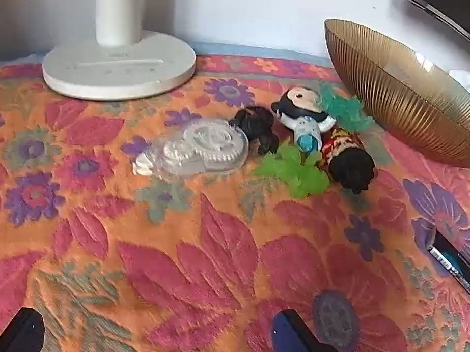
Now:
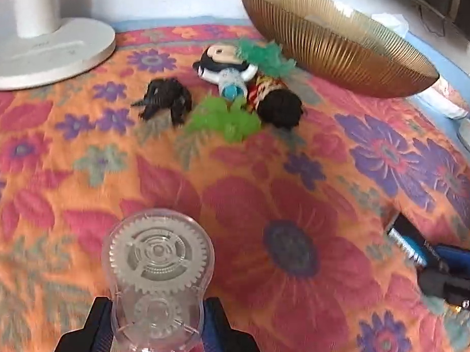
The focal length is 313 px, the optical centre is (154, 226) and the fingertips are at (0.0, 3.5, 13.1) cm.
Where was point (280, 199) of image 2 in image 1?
[335, 267]
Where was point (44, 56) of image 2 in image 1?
[120, 69]
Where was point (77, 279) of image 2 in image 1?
[121, 317]
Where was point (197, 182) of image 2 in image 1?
[258, 236]
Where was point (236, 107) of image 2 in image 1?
[311, 161]
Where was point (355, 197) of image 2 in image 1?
[407, 274]
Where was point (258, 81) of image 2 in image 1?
[334, 134]
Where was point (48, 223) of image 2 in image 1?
[101, 252]
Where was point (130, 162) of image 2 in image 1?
[194, 202]
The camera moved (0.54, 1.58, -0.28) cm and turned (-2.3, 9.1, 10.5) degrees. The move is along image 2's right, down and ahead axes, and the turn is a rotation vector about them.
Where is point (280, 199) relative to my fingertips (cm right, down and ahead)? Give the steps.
In image 1: (335, 267)
Lens distortion: too large to triangulate
Depth by eye ≈ 17.4 cm
Right of the camera ≈ 7.4 cm
Down from the camera ≈ -1.6 cm
From the fingertips = (right, down, depth) − fingertips = (7.4, -1.6, 17.4) − (0.0, 3.5, 13.1) = (7.4, -5.1, 4.3) cm
Would closing now pinch that exact spot? no
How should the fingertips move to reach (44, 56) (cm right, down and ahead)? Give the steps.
In image 1: (120, 69)
Lens distortion: too large to triangulate
Depth by eye ≈ 24.7 cm
Right of the camera ≈ -10.2 cm
Down from the camera ≈ -15.7 cm
From the fingertips = (right, down, depth) − fingertips = (-10.2, -15.7, 24.7) − (0.0, 3.5, 13.1) = (-10.2, -19.2, 11.6) cm
Would closing now pinch that exact spot? no
